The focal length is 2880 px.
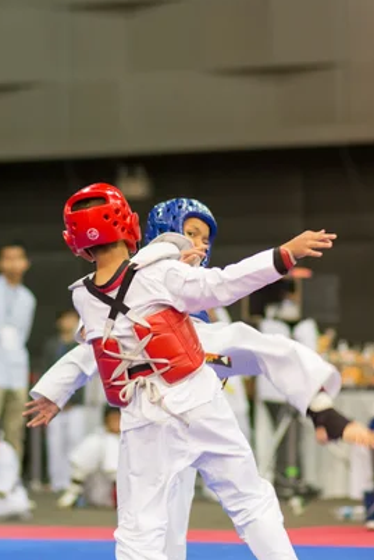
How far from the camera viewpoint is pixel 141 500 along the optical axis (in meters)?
7.94

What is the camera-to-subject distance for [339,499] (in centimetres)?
1989

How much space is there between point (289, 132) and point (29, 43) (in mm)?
2723

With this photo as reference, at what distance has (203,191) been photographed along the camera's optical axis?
2629cm

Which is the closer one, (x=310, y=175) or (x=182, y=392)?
(x=182, y=392)

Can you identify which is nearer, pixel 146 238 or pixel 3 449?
pixel 146 238

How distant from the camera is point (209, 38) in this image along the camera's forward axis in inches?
968

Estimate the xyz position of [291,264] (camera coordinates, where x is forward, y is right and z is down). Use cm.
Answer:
(774, 28, -4)

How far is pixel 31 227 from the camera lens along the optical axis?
27.1 metres

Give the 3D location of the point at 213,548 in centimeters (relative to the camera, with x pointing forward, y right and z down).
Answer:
(1330, 12, 124)

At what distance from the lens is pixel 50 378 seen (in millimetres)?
8561

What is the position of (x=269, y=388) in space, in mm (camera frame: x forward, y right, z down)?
(19611, 559, 738)

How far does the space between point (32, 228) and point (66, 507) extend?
8.70m

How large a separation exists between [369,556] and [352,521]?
160 inches

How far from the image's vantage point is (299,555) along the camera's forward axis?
12.5 m

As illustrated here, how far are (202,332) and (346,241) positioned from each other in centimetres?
1650

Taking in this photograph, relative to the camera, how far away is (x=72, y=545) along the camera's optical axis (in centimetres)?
1368

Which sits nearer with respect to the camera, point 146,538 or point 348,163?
point 146,538

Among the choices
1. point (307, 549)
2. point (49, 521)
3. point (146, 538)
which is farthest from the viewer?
point (49, 521)

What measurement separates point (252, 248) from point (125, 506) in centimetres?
1805

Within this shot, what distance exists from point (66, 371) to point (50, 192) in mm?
18438

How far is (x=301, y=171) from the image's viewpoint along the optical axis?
2556 cm

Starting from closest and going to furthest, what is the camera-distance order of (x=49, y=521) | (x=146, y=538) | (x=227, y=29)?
1. (x=146, y=538)
2. (x=49, y=521)
3. (x=227, y=29)
